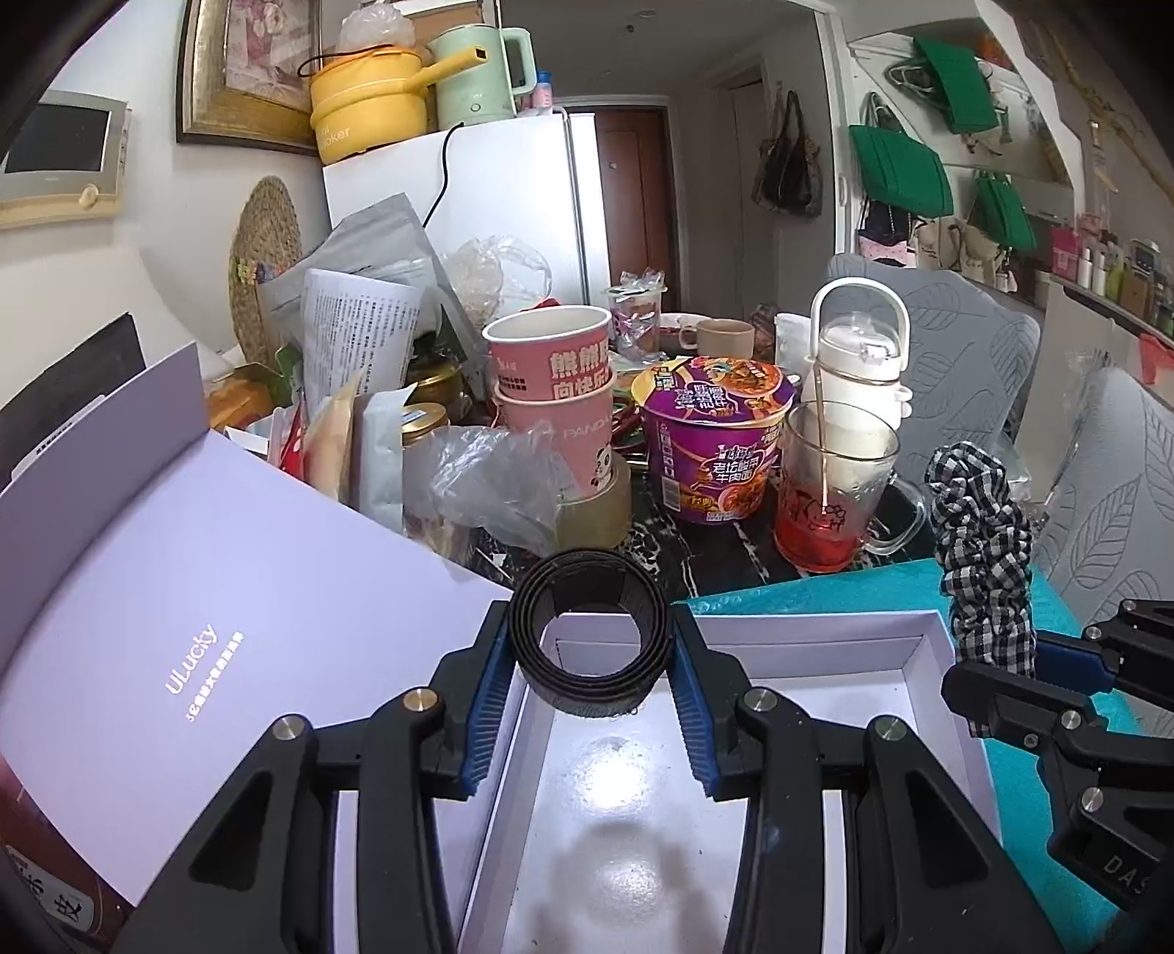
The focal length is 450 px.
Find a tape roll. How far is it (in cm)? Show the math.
Location: (569, 581)
Edges: (511, 642), (668, 624)
Size in pixels = √((668 − 511)² + (642 − 624)²) = 158 px
Physical size ≈ 3.8 cm
Depth = focal length × physical size ÷ size in pixels = 450 × 3.8 ÷ 158 = 10.8 cm
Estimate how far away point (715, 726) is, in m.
0.072
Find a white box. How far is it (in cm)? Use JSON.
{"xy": [609, 849], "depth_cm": 16.6}
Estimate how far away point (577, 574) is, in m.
0.115
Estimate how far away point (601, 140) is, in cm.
275.4
